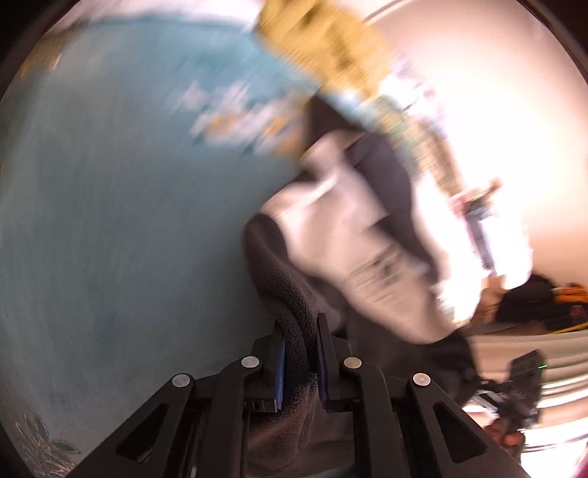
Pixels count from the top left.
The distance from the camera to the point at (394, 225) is 0.282 m.
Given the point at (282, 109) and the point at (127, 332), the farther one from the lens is the point at (282, 109).
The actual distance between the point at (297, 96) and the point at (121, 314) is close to 0.339 m.
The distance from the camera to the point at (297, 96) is 0.275 m.
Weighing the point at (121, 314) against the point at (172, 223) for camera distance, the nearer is the point at (121, 314).
